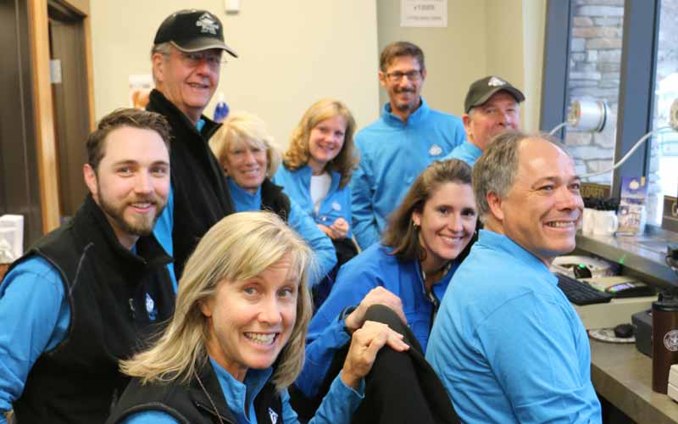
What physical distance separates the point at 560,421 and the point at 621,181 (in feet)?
6.98

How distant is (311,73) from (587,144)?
1719 millimetres

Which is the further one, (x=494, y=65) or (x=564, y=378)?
(x=494, y=65)

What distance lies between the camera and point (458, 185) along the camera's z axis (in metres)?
2.02

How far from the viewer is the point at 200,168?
81.0 inches

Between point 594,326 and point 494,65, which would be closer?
point 594,326

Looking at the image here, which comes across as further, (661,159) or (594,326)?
(661,159)

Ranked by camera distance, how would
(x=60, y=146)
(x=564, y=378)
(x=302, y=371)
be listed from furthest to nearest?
(x=60, y=146)
(x=302, y=371)
(x=564, y=378)

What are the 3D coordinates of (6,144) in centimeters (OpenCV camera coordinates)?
(-136, -28, 273)

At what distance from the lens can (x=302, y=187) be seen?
124 inches

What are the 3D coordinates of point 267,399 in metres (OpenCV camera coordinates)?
(-0.14, 0.37, 1.32)

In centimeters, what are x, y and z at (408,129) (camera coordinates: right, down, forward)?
(34, -41, 330)

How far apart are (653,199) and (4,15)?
299 cm

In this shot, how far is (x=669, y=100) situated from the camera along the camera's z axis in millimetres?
3033

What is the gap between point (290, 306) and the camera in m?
1.25

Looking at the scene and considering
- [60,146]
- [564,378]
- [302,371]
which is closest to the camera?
[564,378]

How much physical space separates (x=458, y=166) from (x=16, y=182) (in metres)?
1.84

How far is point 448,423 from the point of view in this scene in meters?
1.21

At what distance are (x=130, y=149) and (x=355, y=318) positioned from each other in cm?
68

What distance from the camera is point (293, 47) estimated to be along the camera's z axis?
4191mm

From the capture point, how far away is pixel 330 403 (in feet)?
4.56

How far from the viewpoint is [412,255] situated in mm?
2010

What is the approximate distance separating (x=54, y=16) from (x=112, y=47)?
0.39m
